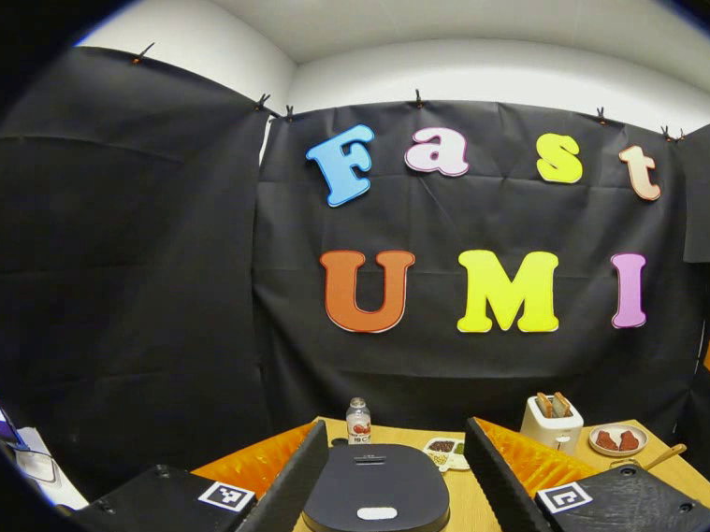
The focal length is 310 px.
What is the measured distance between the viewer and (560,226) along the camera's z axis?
795 millimetres

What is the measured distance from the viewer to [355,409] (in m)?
0.631

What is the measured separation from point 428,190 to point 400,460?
87.0cm

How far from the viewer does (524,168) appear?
848 mm

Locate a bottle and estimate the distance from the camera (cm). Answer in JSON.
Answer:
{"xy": [358, 421], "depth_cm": 61.4}

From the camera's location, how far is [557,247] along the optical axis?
2.620 ft

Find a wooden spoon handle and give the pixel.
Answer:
[666, 455]

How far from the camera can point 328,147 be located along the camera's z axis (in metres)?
1.040

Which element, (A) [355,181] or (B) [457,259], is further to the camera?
(A) [355,181]

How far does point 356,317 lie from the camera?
94.9 cm

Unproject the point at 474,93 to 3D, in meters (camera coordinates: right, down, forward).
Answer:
(0.434, -0.818, 0.951)

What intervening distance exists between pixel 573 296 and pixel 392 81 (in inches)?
46.93

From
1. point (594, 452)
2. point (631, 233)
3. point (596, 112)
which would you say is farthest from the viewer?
point (596, 112)

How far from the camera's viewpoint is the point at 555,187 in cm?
80.3

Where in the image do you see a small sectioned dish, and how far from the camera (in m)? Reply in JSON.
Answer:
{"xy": [444, 452], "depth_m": 0.590}

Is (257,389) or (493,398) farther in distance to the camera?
(257,389)

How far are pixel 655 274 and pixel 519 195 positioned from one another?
0.575m

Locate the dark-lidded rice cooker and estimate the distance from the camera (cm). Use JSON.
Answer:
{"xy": [376, 516], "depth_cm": 23.0}

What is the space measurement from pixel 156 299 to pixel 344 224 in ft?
2.161

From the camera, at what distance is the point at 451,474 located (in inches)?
19.36

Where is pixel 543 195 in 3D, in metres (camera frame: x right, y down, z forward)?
(0.602, -0.282, 0.815)
